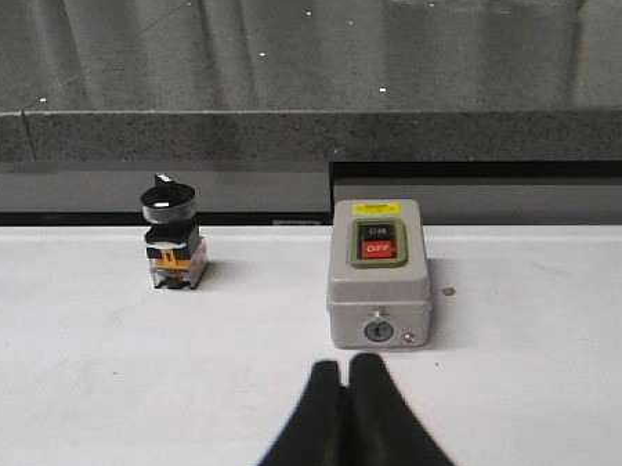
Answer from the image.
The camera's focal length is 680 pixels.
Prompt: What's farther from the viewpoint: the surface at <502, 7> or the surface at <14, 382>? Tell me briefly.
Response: The surface at <502, 7> is more distant.

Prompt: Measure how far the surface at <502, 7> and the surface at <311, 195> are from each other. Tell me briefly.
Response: Best guess: 409 mm.

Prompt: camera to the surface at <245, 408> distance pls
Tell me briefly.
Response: 362 mm or so.

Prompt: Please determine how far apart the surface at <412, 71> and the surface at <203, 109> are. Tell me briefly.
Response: Around 183 mm, point to point.

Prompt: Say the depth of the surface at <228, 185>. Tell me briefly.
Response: I'd say 532 mm.

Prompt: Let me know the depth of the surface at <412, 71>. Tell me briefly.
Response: Maybe 567 mm.

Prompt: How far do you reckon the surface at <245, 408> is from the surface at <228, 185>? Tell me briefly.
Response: 215 mm or so.

